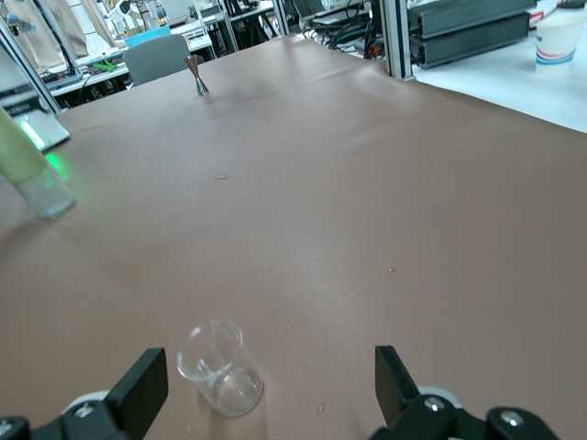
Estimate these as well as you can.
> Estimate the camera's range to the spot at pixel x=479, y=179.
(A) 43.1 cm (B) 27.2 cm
A
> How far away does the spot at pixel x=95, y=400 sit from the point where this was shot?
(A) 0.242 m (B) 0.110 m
B
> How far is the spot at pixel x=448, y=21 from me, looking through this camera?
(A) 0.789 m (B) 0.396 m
A
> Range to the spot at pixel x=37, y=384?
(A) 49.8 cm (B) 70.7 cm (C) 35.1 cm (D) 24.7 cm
C
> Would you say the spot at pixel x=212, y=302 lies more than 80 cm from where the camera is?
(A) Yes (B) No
B
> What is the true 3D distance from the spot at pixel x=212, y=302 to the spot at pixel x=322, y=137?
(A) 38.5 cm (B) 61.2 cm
A
